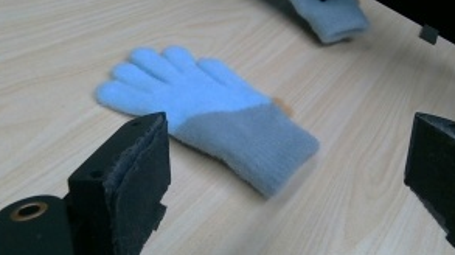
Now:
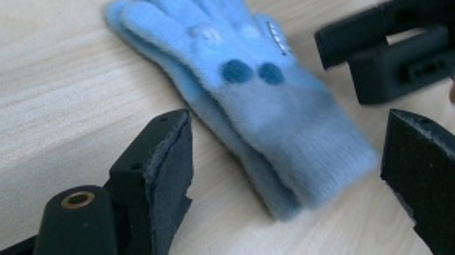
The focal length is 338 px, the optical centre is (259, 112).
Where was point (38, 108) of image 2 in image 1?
[62, 171]
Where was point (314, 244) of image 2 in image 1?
[305, 213]
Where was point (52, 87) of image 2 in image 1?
[69, 156]
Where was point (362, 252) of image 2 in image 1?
[354, 210]
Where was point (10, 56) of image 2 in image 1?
[37, 144]
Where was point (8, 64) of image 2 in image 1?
[37, 150]
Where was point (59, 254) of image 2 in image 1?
on the gripper
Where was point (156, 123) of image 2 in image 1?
on the gripper
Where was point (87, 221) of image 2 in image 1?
on the gripper
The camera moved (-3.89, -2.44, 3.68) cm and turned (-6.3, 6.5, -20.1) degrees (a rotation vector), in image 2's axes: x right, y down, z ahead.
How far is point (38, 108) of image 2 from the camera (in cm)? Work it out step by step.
In image 1: (62, 171)
Lens distortion: small
Corrected for the turn = (62, 171) rotated by (6.3, -6.5, 20.1) degrees = (5, 54)
Disparity in y = 54 - 108 = -54 px
Pixels from centre = 54 - 112 = -58 px
Depth = (focal length * move down - pixels from centre * move ahead) / disparity = (338 * (-2.44) - (-58) * 3.68) / (-54) = (-824.72 - (-213.44)) / (-54) = -611.28 / (-54) = 11.3 cm
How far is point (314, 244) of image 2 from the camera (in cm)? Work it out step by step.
In image 1: (305, 213)
Lens distortion: small
Corrected for the turn = (305, 213) rotated by (6.3, -6.5, 20.1) degrees = (236, 177)
Disparity in x = 236 - 314 = -78 px
Pixels from centre = 236 - 259 = -23 px
Depth = (focal length * move right - pixels from centre * move ahead) / disparity = (338 * (-3.89) - (-23) * 3.68) / (-78) = (-1314.82 - (-84.64)) / (-78) = -1230.18 / (-78) = 15.8 cm
